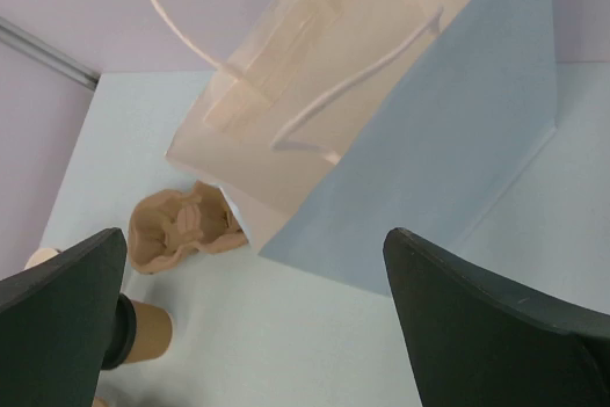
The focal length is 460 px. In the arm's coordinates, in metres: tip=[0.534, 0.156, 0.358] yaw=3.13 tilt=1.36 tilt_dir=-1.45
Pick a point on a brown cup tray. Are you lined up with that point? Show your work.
Brown cup tray: at (184, 227)
Where the gripper would land, going straight down: (462, 336)
Error right in the image: about -0.290 m
Error up in the image: about 0.145 m
Image right, in the arm's axes = (cos(yaw), sin(yaw)) = (cos(3.13), sin(3.13)) = (-1.000, 0.012)
Image up, in the arm's axes = (-sin(yaw), cos(yaw)) = (-0.012, -1.000)
Move = error right * image right + error up * image up = -0.290 * (-1.000, 0.012) + 0.145 * (-0.012, -1.000) = (0.288, -0.148) m
Goal = tip + move = (0.534, 0.156) + (0.288, -0.148) = (0.822, 0.008) m
Distance to move = sqrt(0.288^2 + (-0.148)^2) = 0.324 m
Lined up (within 0.02 m)? 0.324 >= 0.02, so no
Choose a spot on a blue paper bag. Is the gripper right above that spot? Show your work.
Blue paper bag: at (437, 137)
Where the gripper would land, going straight down: (462, 336)
Error right in the image: about 0.042 m, after correcting for the viewing angle (in raw pixels, the point is left of the landing spot)
Error up in the image: about 0.093 m
Image right, in the arm's axes = (cos(yaw), sin(yaw)) = (cos(3.13), sin(3.13)) = (-1.000, 0.012)
Image up, in the arm's axes = (-sin(yaw), cos(yaw)) = (-0.012, -1.000)
Move = error right * image right + error up * image up = 0.042 * (-1.000, 0.012) + 0.093 * (-0.012, -1.000) = (-0.043, -0.092) m
Goal = tip + move = (0.534, 0.156) + (-0.043, -0.092) = (0.491, 0.064) m
Distance to move = sqrt((-0.043)^2 + (-0.092)^2) = 0.102 m
Lined up (within 0.02 m)? 0.102 >= 0.02, so no
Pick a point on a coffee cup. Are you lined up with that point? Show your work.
Coffee cup: at (152, 331)
Where the gripper would land, going straight down: (462, 336)
Error right in the image: about -0.341 m
Error up in the image: about 0.025 m
Image right, in the arm's axes = (cos(yaw), sin(yaw)) = (cos(3.13), sin(3.13)) = (-1.000, 0.012)
Image up, in the arm's axes = (-sin(yaw), cos(yaw)) = (-0.012, -1.000)
Move = error right * image right + error up * image up = -0.341 * (-1.000, 0.012) + 0.025 * (-0.012, -1.000) = (0.341, -0.029) m
Goal = tip + move = (0.534, 0.156) + (0.341, -0.029) = (0.875, 0.127) m
Distance to move = sqrt(0.341^2 + (-0.029)^2) = 0.342 m
Lined up (within 0.02 m)? 0.342 >= 0.02, so no
